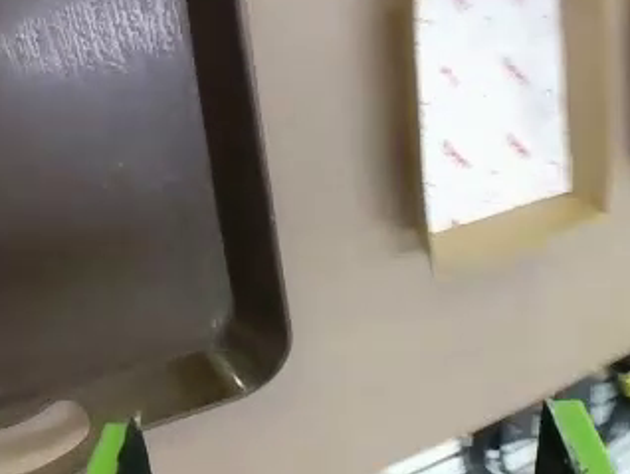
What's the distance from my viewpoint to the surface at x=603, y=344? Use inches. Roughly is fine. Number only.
19
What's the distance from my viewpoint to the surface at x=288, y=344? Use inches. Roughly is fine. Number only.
13
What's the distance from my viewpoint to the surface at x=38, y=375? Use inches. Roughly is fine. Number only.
12
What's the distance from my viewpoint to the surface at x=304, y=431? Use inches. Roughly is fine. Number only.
15
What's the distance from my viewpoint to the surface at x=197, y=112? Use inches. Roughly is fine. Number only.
12
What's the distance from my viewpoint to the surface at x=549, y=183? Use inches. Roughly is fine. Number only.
16
